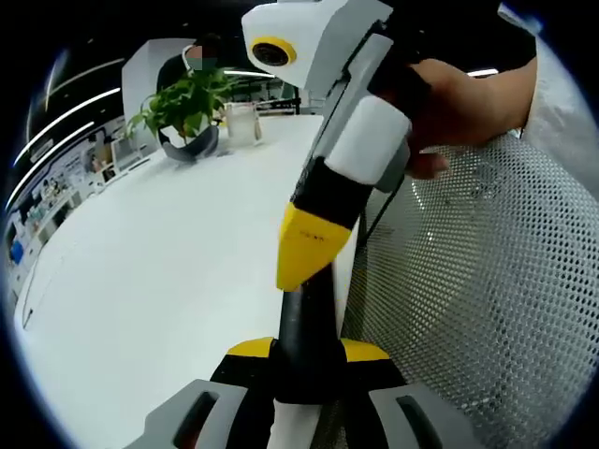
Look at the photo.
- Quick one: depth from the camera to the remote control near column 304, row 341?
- It's 10.3 centimetres away.
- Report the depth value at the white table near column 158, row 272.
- Its depth is about 17.1 centimetres.
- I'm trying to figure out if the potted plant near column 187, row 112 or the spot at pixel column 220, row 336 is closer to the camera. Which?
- The spot at pixel column 220, row 336 is closer to the camera.
